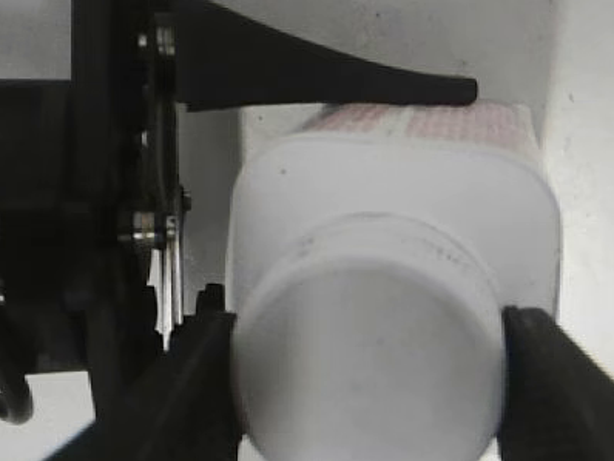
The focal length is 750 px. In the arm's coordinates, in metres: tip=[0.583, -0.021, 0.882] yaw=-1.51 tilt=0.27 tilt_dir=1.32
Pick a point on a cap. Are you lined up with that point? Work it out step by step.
Cap: pixel (369, 367)
Where the gripper would land: (373, 367)
Error right in the image ~ 0.004 m
Error up in the image ~ 0.012 m
Image right, in the arm's axes = (cos(yaw), sin(yaw)) = (cos(-1.51), sin(-1.51)) = (0.061, -0.998)
Image up, in the arm's axes = (-sin(yaw), cos(yaw)) = (0.998, 0.061)
Move = error right * image right + error up * image up = 0.004 * (0.061, -0.998) + 0.012 * (0.998, 0.061) = (0.012, -0.003) m
New position = tip + move = (0.583, -0.021) + (0.012, -0.003) = (0.595, -0.024) m
Distance to move = sqrt(0.012**2 + (-0.003)**2) = 0.012 m
Lined up (within 0.02 m)? 0.012 < 0.02, so yes
